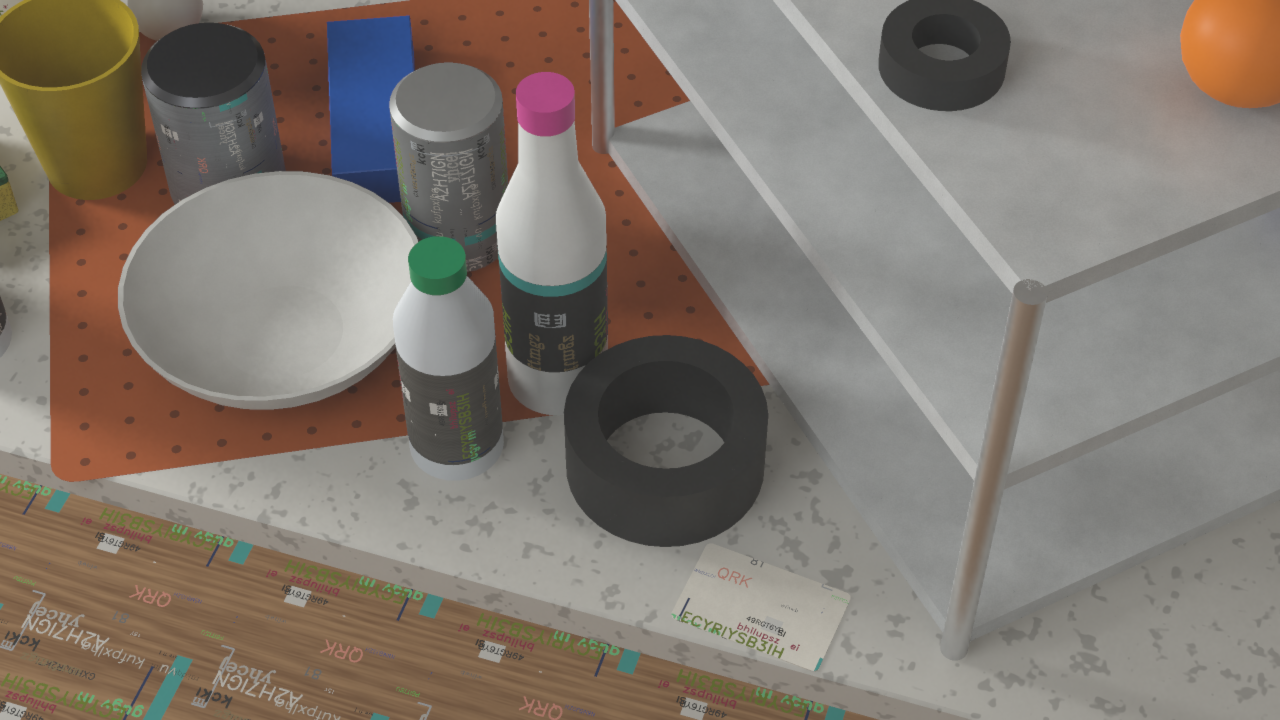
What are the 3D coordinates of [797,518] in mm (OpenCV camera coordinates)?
(89, 89, 1215)

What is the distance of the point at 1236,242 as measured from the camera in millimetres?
1142

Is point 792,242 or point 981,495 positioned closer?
point 981,495

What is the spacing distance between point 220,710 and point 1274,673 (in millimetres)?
1320

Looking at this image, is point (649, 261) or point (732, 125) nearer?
point (732, 125)

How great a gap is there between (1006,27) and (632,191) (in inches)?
16.00

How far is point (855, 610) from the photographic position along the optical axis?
1.176 meters

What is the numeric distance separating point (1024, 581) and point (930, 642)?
62 mm

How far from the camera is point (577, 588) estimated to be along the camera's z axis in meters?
1.185

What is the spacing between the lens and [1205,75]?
0.982m

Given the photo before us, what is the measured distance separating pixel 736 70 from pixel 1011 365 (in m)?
0.330

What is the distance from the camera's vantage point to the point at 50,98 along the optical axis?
1284mm

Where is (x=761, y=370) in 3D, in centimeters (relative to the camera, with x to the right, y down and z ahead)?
(7.2, 0.6, 128.0)

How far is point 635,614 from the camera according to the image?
117.5 centimetres

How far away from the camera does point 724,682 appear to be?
2.228 metres

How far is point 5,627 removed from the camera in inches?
89.37

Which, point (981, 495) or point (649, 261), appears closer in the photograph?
point (981, 495)
